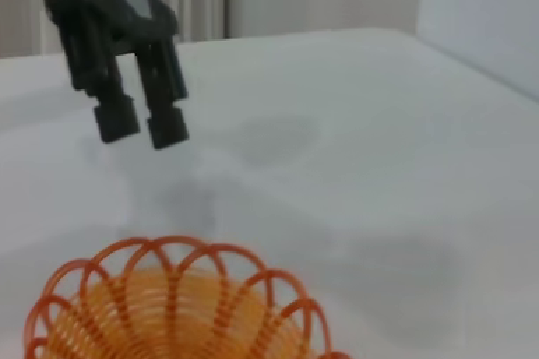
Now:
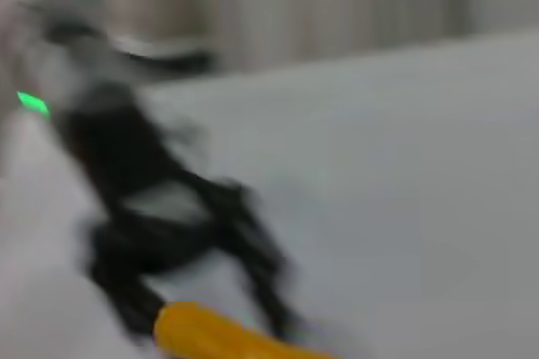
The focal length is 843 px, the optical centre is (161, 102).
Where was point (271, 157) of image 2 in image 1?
[90, 114]
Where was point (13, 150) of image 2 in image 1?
out of view
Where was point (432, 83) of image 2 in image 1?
[229, 69]
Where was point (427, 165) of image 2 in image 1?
[228, 119]
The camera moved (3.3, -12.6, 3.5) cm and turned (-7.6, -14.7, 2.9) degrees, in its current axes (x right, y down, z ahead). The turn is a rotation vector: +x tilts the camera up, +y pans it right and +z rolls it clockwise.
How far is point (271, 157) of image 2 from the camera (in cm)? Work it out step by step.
Match in image 1: (90, 114)
Lens distortion: small
Corrected for the turn = (90, 114) rotated by (7.6, 14.7, -2.9) degrees = (306, -1)
Disparity in y = -1 − 157 = -158 px
Pixels from centre = -1 − 102 = -103 px
Depth = (focal length × move down − pixels from centre × move ahead) / disparity = (843 × (-12.6) − (-103) × 3.5) / (-158) = (-10621.8 − (-360.5)) / (-158) = -10261.3 / (-158) = 64.9 cm
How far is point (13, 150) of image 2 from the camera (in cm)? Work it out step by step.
Match in image 1: out of view, so can't triangulate
Estimated depth ≈ 73.9 cm
